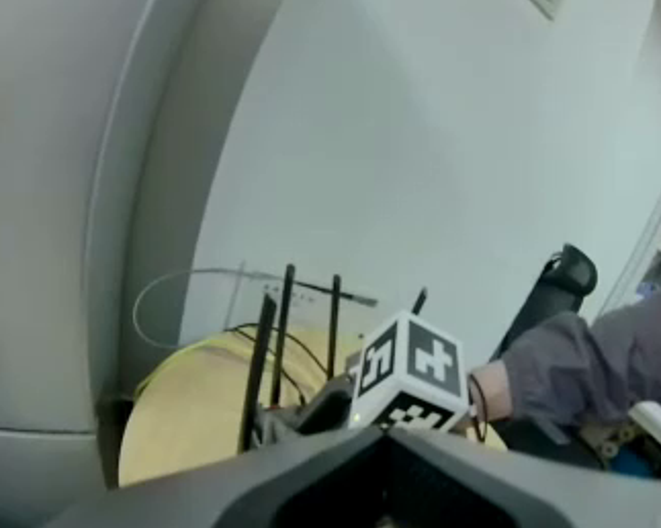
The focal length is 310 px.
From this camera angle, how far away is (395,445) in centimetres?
8.9

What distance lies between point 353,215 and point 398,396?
46.5 centimetres

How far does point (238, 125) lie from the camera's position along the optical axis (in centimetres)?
51.5

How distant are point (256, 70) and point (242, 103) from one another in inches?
2.37

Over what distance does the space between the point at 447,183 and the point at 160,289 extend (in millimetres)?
655

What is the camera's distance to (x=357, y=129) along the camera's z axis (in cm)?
55.4

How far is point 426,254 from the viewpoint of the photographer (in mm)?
687

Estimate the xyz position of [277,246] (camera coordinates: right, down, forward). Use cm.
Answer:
(-10.5, -3.5, 61.0)

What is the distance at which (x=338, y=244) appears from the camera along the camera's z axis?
63.5cm

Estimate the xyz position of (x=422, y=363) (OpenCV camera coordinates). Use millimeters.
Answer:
(64, 71, 204)

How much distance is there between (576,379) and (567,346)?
30 mm

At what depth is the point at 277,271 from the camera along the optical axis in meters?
0.628

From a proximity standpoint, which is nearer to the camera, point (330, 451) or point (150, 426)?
point (330, 451)

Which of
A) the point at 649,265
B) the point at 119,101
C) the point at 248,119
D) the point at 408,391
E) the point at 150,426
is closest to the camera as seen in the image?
the point at 408,391

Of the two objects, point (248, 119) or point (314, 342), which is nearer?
point (248, 119)

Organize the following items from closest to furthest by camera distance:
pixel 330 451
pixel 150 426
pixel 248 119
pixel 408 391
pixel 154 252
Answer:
pixel 330 451
pixel 408 391
pixel 150 426
pixel 248 119
pixel 154 252

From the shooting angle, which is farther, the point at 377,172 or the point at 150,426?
the point at 377,172

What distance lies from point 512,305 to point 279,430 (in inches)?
31.65

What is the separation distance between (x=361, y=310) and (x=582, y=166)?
739 mm

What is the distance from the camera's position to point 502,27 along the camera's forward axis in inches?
20.08

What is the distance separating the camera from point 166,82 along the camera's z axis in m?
0.573

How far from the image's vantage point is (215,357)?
468 millimetres

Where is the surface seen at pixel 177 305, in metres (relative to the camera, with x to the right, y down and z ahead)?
(-0.331, 0.086, 0.639)
